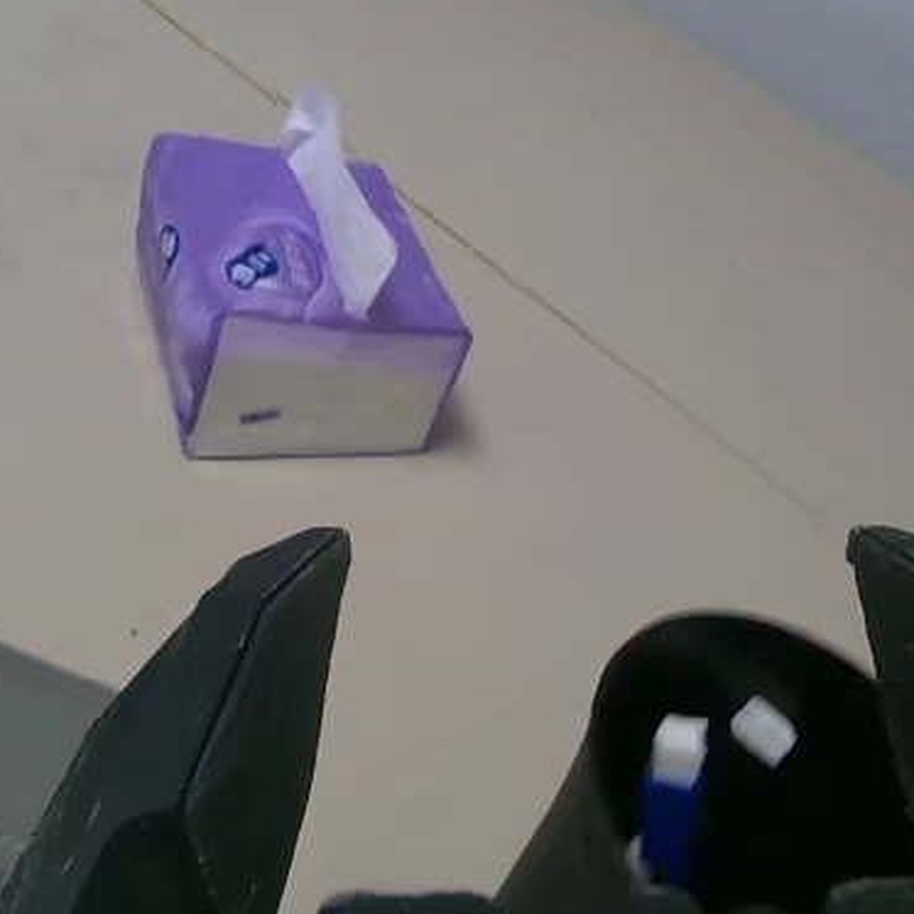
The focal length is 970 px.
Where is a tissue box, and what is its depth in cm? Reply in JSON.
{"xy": [275, 371], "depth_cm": 32.7}
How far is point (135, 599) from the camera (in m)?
0.288
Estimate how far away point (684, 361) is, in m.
0.529
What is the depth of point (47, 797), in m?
0.209
